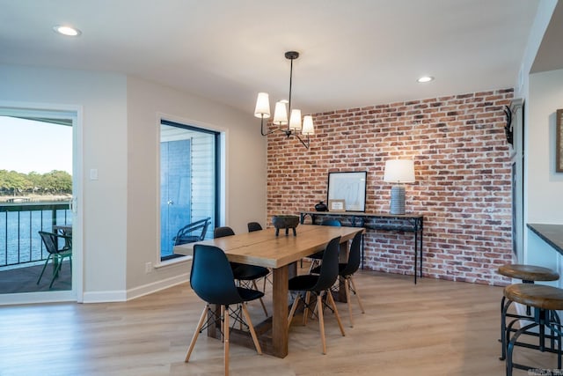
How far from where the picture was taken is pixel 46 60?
3.25m

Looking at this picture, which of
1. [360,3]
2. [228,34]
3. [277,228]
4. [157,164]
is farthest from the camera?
[157,164]

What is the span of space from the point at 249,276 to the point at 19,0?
2641mm

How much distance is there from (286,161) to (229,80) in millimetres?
2240

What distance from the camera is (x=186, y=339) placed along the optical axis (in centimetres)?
267

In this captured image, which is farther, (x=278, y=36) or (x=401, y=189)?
(x=401, y=189)

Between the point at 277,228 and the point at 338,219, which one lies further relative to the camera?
the point at 338,219

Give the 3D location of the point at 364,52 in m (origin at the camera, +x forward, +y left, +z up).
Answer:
(3.01, -0.77, 1.26)

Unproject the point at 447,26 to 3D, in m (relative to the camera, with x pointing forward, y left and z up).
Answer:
(2.54, -1.30, 1.26)

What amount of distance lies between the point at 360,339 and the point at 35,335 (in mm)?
2709

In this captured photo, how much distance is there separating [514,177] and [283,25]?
9.98 feet

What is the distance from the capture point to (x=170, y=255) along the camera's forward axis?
4367 mm

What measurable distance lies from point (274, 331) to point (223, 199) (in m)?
2.88

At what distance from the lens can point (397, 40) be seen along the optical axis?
2752 mm

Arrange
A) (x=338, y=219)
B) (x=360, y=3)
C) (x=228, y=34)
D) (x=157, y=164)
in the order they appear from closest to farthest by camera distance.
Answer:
1. (x=360, y=3)
2. (x=228, y=34)
3. (x=157, y=164)
4. (x=338, y=219)

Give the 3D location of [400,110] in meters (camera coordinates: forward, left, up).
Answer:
(4.74, -1.74, 1.13)

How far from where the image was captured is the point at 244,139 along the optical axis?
214 inches

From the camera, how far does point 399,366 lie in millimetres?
2258

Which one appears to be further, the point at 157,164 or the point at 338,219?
the point at 338,219

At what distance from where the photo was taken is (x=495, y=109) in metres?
4.15

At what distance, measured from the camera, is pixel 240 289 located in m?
2.51

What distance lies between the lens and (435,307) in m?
3.38

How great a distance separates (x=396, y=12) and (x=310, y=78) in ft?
4.95
